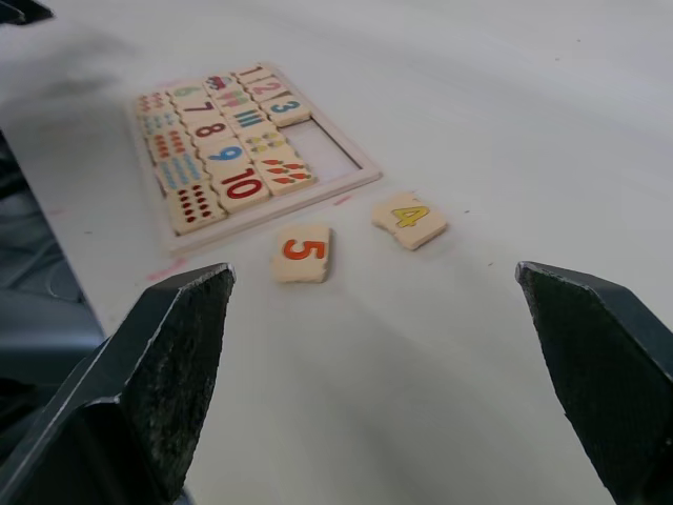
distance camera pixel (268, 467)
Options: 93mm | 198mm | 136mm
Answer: 136mm
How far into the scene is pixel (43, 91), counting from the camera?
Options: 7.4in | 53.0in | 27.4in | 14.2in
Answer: 14.2in
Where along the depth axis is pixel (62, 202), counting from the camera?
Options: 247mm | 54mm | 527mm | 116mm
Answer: 247mm
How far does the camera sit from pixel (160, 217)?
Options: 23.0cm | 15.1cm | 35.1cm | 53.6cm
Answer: 23.0cm
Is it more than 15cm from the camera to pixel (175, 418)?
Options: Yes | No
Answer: No
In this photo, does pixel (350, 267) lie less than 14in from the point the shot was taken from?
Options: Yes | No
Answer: Yes
